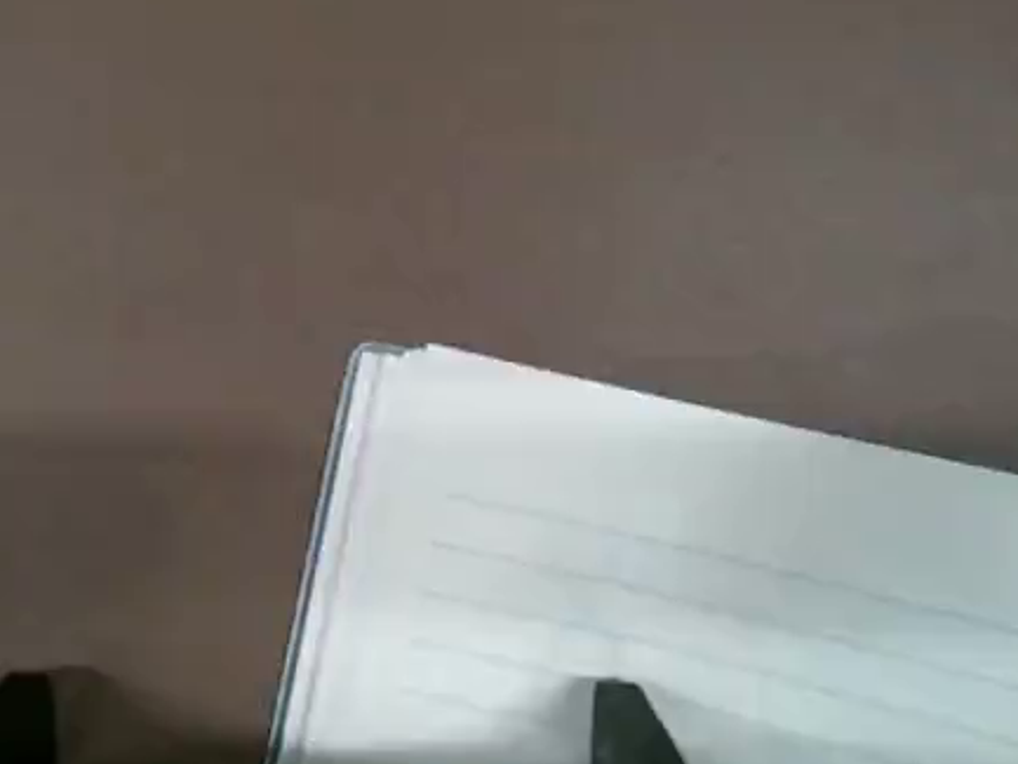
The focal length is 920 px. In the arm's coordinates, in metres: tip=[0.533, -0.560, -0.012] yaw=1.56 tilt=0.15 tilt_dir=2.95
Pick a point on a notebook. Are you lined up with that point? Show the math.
Notebook: at (871, 633)
Going straight down, the gripper lands at: (327, 689)
Error right in the picture ≈ 0.085 m
Error up in the picture ≈ 0.013 m
Picture right, in the arm's axes = (cos(yaw), sin(yaw)) = (cos(1.56), sin(1.56)) = (0.011, 1.000)
Picture up, in the arm's axes = (-sin(yaw), cos(yaw)) = (-1.000, 0.011)
Move = error right · picture right + error up · picture up = 0.085 · (0.011, 1.000) + 0.013 · (-1.000, 0.011) = (-0.012, 0.085) m
New position = tip + move = (0.533, -0.560) + (-0.012, 0.085) = (0.521, -0.475) m
Distance to move = √((-0.012)² + 0.085²) = 0.086 m
Lined up (within 0.02 m)? 0.086 ≥ 0.02, so no
